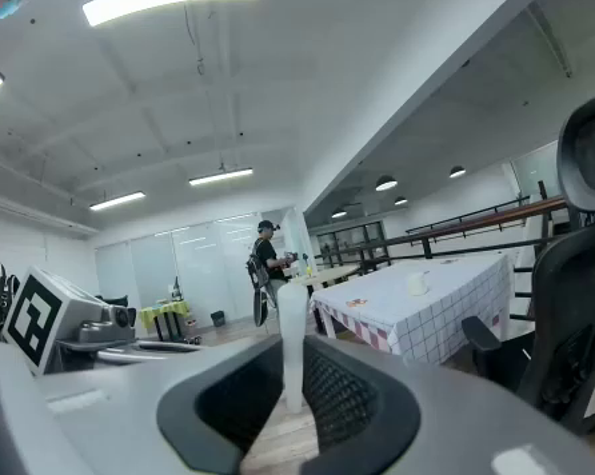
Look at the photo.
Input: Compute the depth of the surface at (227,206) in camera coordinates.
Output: The camera is separated from the surface at (227,206) by 4.55 m.
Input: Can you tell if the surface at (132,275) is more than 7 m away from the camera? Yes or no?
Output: no
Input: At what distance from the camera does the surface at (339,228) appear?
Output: The depth of the surface at (339,228) is 6.38 m.
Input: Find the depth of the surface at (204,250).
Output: The camera sees the surface at (204,250) at a depth of 4.36 m.
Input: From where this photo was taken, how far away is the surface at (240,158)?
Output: The estimated depth of the surface at (240,158) from the camera is 4.37 m.
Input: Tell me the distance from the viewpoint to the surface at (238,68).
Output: Relative to the camera, the surface at (238,68) sits at a depth of 2.29 m.
